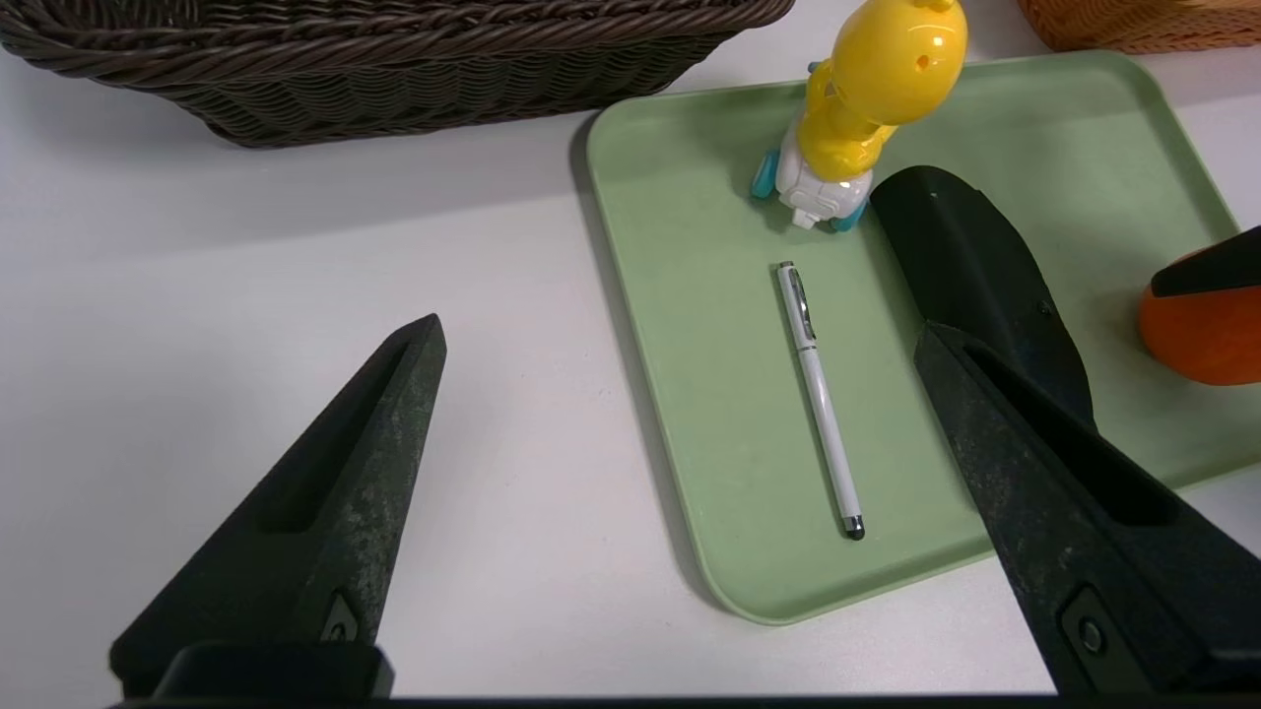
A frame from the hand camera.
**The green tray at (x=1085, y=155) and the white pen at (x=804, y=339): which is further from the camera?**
the green tray

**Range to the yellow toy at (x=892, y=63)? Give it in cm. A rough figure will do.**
approx. 25 cm

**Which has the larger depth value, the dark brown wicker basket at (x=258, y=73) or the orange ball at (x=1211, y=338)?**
the orange ball

